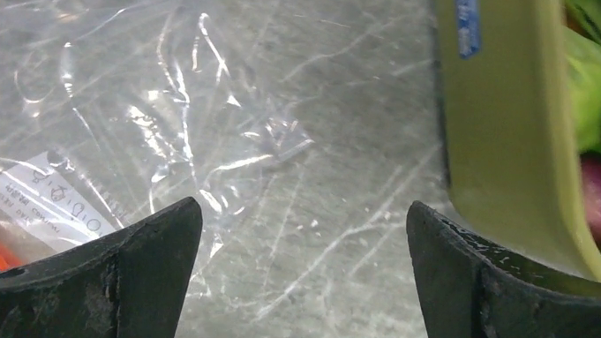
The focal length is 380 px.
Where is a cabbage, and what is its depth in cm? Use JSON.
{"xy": [592, 67], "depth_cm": 24.2}
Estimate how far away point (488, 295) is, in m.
0.079
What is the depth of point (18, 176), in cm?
29.3
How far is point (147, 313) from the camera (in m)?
0.105
